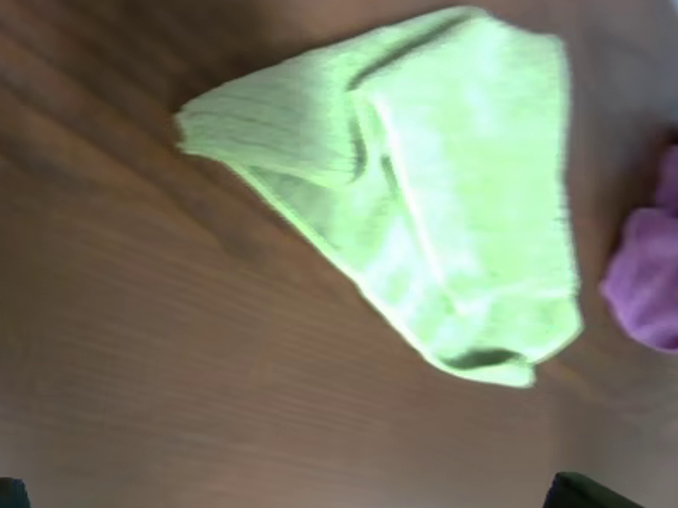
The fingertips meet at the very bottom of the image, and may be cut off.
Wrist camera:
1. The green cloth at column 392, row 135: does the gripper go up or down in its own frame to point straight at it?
Up
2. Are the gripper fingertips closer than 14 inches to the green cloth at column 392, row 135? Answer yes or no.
Yes
